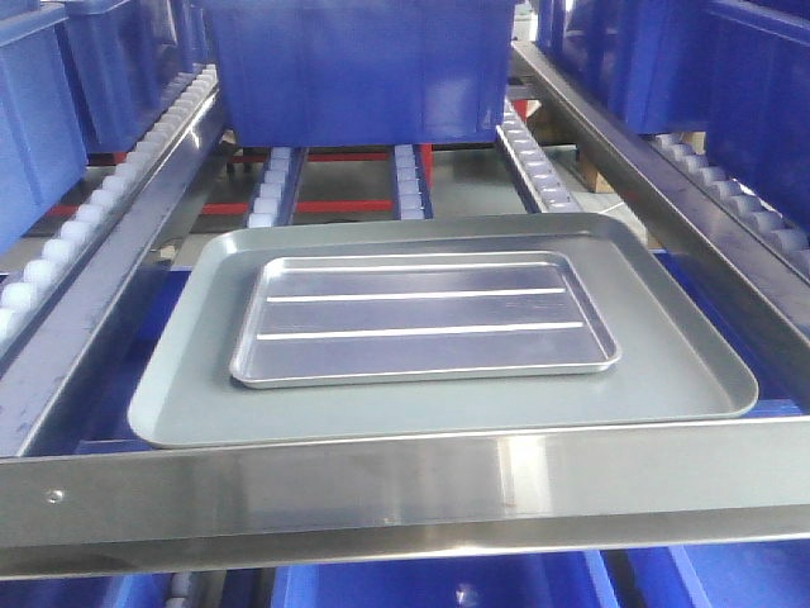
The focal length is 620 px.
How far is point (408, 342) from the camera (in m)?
0.41
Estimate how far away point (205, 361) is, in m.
0.40
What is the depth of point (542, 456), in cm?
32.7
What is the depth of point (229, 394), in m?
0.37
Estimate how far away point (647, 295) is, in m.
0.45
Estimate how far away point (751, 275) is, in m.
0.44
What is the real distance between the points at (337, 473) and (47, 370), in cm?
18.8
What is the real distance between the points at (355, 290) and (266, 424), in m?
0.14
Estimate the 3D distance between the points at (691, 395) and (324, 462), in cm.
21.4
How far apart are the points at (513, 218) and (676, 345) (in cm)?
18.2
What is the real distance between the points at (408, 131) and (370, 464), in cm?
52.3
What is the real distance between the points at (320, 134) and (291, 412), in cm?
47.9
